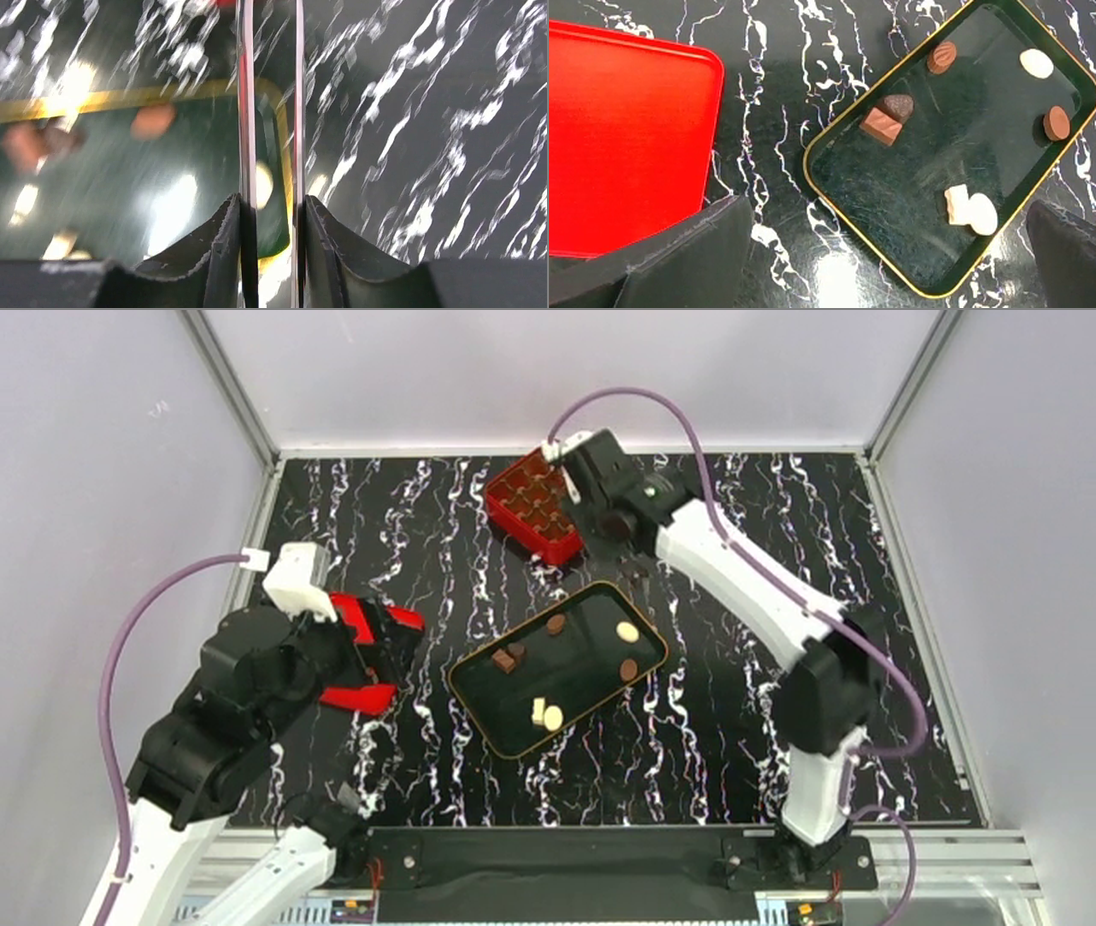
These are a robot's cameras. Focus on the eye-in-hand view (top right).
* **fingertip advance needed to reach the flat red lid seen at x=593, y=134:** 0.18 meters
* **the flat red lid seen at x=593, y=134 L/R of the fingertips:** left
